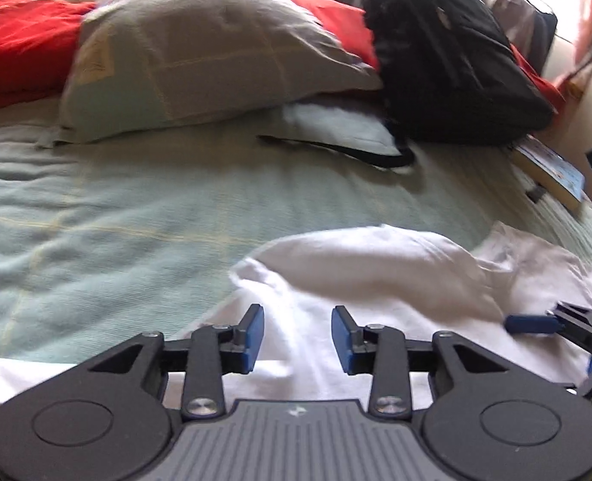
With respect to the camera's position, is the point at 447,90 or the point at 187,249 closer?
the point at 187,249

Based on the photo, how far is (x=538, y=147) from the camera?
0.611 meters

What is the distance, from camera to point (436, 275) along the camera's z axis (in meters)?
0.239

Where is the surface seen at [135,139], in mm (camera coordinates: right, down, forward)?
(-191, -119, 335)

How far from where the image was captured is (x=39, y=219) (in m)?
0.224

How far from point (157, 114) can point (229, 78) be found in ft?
0.324

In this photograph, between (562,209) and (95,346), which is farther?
(562,209)

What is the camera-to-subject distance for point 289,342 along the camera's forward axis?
0.194m

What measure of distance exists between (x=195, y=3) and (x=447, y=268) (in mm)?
457

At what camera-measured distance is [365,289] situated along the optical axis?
236 millimetres

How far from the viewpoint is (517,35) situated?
1.162 m

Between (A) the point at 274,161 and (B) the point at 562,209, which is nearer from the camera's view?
(A) the point at 274,161

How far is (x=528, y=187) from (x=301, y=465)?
0.595m

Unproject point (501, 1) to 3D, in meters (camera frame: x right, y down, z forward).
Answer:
(1.166, -1.348, 1.134)

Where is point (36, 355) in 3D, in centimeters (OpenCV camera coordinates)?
(-16.9, 7.6, 14.8)

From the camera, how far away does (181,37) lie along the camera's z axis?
0.330 metres

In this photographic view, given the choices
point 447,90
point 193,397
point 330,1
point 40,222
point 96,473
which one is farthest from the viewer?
point 330,1

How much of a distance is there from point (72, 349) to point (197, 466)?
17.4 centimetres

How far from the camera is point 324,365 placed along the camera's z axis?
18.9 cm

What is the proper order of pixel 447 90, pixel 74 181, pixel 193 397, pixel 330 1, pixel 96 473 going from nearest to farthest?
pixel 96 473 < pixel 193 397 < pixel 74 181 < pixel 447 90 < pixel 330 1

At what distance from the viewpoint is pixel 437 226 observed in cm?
31.6

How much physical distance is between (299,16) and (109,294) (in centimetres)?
44.1
